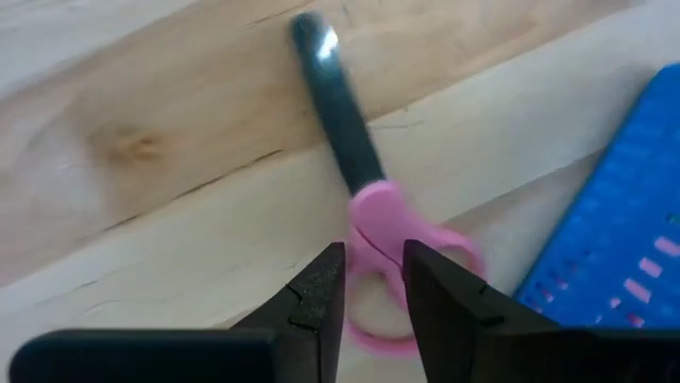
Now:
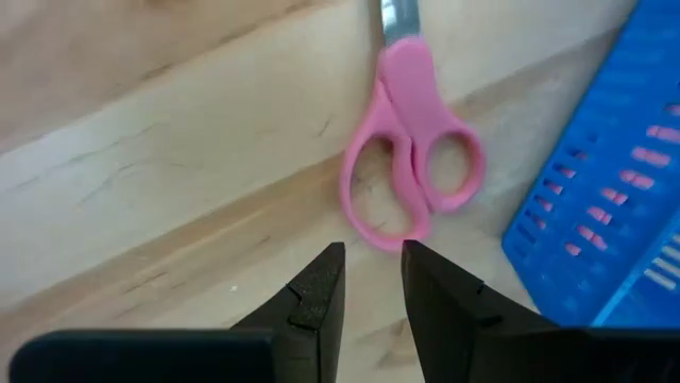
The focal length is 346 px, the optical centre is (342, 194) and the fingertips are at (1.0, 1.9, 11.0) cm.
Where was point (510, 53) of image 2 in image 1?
[489, 182]
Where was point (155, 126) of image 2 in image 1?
[121, 269]
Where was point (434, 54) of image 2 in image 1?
[407, 190]
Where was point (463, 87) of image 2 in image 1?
[442, 215]
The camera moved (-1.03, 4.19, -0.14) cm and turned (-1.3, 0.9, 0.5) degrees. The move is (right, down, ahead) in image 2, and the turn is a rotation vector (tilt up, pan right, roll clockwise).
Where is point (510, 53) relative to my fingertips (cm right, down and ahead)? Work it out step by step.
Match in image 1: (489, 182)
Lens distortion: small
With the camera's turn undone = (489, 182) rotated by (1.3, -0.9, -0.5) degrees = (483, 173)
Shift in y = 173 - 53 = 120 px
Pixels from centre = 173 - 194 = -21 px
Depth = (focal length * move down - pixels from centre * move ahead) / shift = (346 * 4.19 - (-21) * (-0.14)) / 120 = (1449.74 - 2.94) / 120 = 1446.8 / 120 = 12.1 cm
Right of the camera = (x - centre x) * depth / focal length = (510 - 342) * 12.1 / 346 = 5.9 cm
Down from the camera = (y - centre y) * depth / focal length = (53 - 194) * 12.1 / 346 = -4.9 cm
Offset = (right, down, depth) - fingertips = (5.9, -4.9, 12.1) - (1.0, 1.9, 11.0) = (4.9, -6.8, 1.1) cm
Would the fingertips close on that exact spot? no
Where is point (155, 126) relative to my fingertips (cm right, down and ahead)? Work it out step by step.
Match in image 1: (121, 269)
Lens distortion: small
With the camera's turn undone = (121, 269) rotated by (1.3, -0.9, -0.5) degrees = (115, 263)
Shift in y = 263 - 126 = 137 px
Pixels from centre = 263 - 194 = 69 px
Depth = (focal length * move down - pixels from centre * move ahead) / shift = (346 * 4.19 - 69 * (-0.14)) / 137 = (1449.74 - (-9.66)) / 137 = 1459.4 / 137 = 10.7 cm
Right of the camera = (x - centre x) * depth / focal length = (155 - 342) * 10.7 / 346 = -5.8 cm
Down from the camera = (y - centre y) * depth / focal length = (126 - 194) * 10.7 / 346 = -2.1 cm
Offset = (right, down, depth) - fingertips = (-5.8, -2.1, 10.7) - (1.0, 1.9, 11.0) = (-6.8, -4.0, -0.3) cm
Would the fingertips close on that exact spot? no
